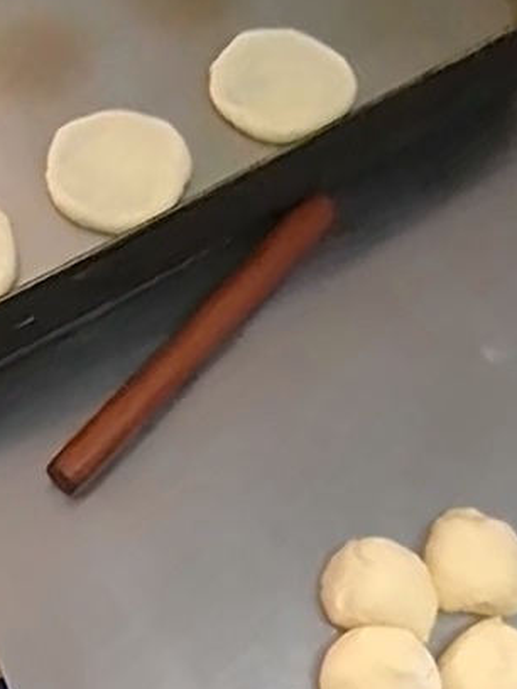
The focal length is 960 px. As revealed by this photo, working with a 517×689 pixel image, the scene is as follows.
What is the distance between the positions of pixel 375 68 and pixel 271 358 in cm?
23.8

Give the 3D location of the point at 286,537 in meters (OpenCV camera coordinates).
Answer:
(0.017, 0.120, 0.590)

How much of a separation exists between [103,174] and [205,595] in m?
0.278

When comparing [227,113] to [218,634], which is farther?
[227,113]

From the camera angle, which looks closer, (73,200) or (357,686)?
(357,686)

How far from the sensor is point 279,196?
66.1cm

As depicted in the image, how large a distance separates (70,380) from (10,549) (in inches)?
4.73

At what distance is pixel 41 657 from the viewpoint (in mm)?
539

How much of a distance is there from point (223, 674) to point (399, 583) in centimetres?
11.3

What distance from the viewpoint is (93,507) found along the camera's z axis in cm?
59.7

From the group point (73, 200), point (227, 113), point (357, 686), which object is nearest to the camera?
point (357, 686)

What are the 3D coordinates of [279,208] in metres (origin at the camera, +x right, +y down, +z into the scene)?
(0.012, -0.091, 0.671)

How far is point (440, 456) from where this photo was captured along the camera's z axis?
0.626m

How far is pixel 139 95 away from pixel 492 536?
1.264ft

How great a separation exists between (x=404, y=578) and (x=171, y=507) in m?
0.148

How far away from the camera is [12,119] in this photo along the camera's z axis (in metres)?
0.679

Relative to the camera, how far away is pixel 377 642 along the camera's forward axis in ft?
1.753

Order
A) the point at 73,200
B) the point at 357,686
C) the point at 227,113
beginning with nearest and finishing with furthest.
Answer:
1. the point at 357,686
2. the point at 73,200
3. the point at 227,113

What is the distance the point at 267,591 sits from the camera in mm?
572

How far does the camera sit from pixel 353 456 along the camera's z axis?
0.620 m

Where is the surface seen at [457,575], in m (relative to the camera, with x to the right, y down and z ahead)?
(0.113, 0.134, 0.564)

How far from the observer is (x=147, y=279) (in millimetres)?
628

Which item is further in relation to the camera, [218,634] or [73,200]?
[73,200]
